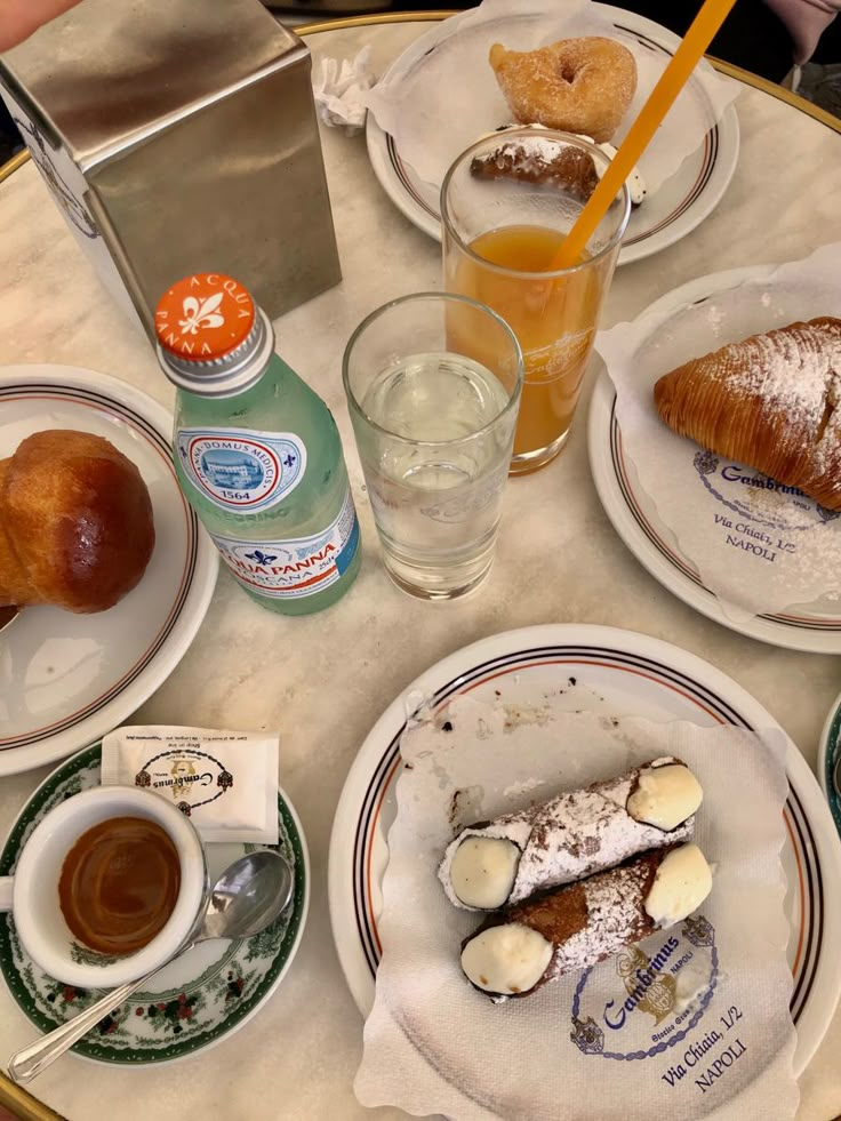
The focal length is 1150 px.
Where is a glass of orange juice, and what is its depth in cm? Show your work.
Location: (520, 264)
Endpoints: (517, 130), (551, 456)
Span in pixels = √((551 - 517)² + (456 - 130)²) = 328 px
Actual span ≈ 13.1 cm
Distance from the camera = focal length × actual span / span in pixels = 1150 × 13.1 / 328 = 45.9 cm
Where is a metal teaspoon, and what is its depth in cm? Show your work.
Location: (218, 920)
Endpoints: (10, 1078), (287, 865)
Span in pixels = √((287 - 10)² + (1078 - 865)²) = 349 px
Actual span ≈ 12.5 cm
Distance from the camera = focal length × actual span / span in pixels = 1150 × 12.5 / 349 = 41.2 cm
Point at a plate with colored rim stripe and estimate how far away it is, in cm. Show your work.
Location: (654, 209)
Endpoints: (366, 137), (733, 168)
Span in pixels = √((733 - 366)² + (168 - 137)²) = 368 px
Actual span ≈ 17.9 cm
Distance from the camera = focal length × actual span / span in pixels = 1150 × 17.9 / 368 = 55.9 cm
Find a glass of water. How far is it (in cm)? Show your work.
Location: (434, 434)
Endpoints: (430, 293), (439, 599)
Span in pixels = √((439 - 430)² + (599 - 293)²) = 306 px
Actual span ≈ 11.7 cm
Distance from the camera = focal length × actual span / span in pixels = 1150 × 11.7 / 306 = 44.0 cm
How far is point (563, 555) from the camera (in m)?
0.492
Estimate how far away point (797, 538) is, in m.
0.475
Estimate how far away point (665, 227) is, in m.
0.542
